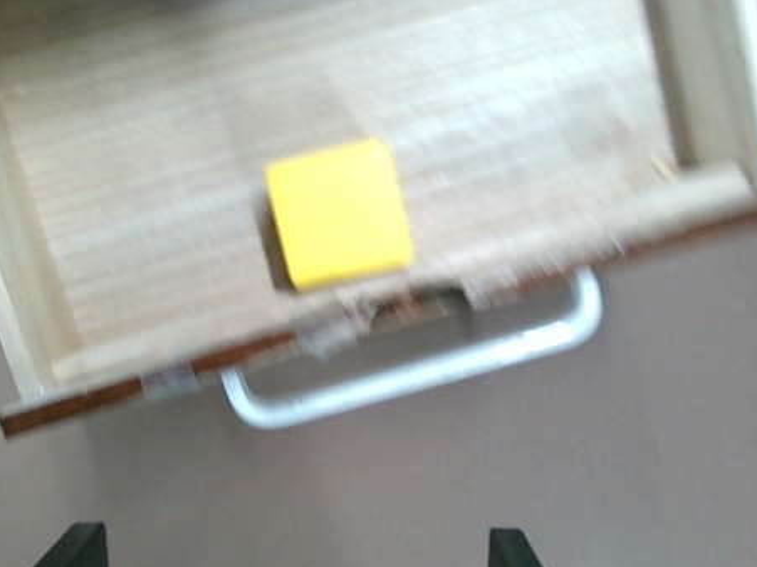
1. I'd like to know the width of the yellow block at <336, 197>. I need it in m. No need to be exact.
roughly 0.05 m
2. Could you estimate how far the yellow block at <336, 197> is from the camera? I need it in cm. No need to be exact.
roughly 26 cm
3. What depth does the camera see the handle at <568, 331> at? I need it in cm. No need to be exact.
roughly 29 cm
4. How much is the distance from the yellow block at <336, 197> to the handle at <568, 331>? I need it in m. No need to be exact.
roughly 0.12 m
